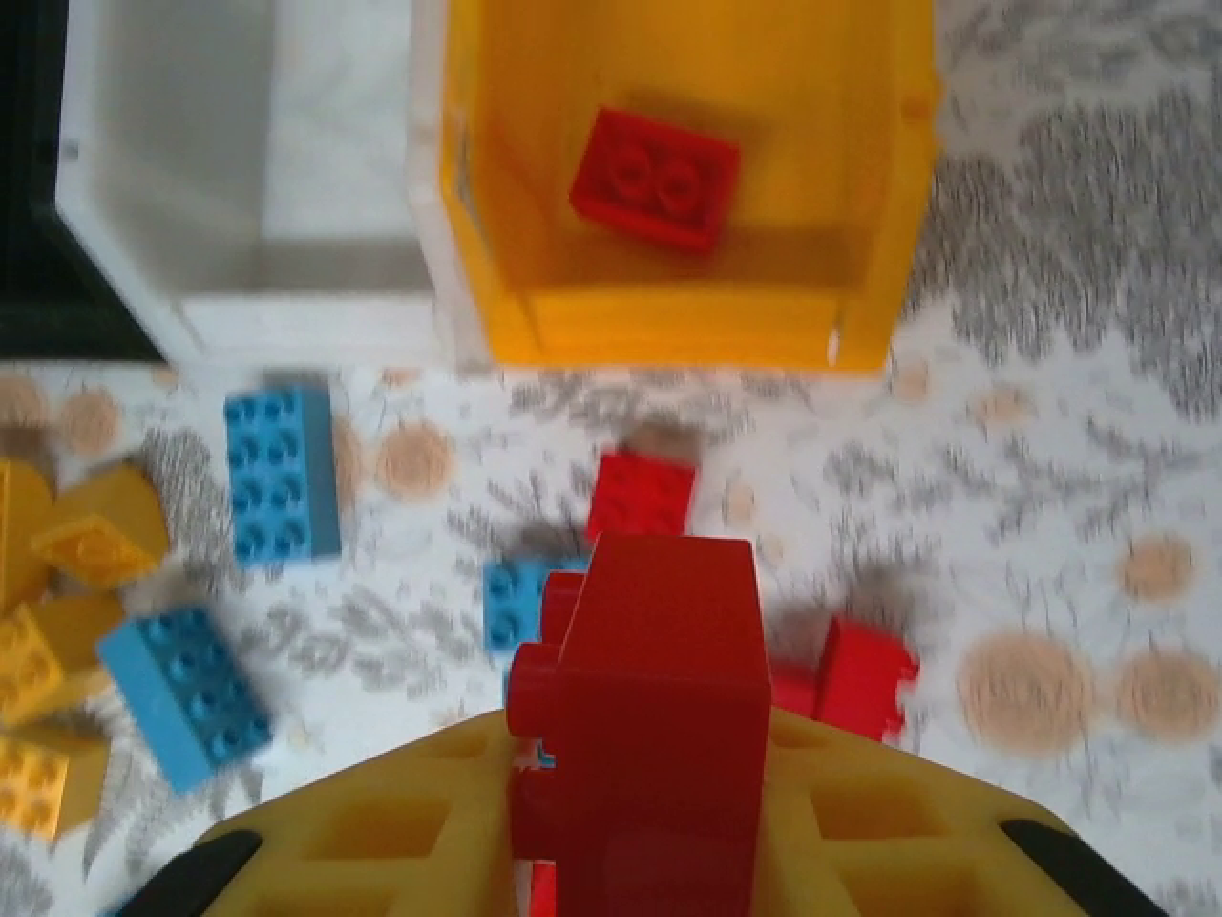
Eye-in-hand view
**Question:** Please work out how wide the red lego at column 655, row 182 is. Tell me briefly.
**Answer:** I'd estimate 3.4 cm.

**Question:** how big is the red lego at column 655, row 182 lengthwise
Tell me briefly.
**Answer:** It comes to about 4.9 cm.

